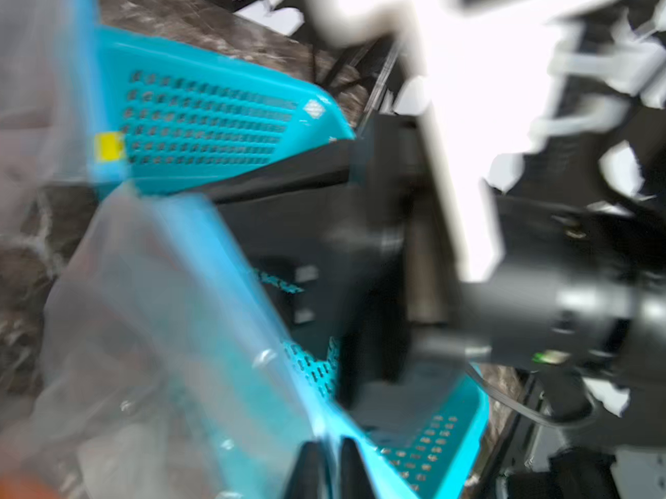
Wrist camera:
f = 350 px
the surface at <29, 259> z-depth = 22 centimeters
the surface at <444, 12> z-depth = 6 centimeters
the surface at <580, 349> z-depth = 11 centimeters
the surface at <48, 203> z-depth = 24 centimeters
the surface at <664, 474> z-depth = 32 centimeters
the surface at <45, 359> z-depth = 20 centimeters
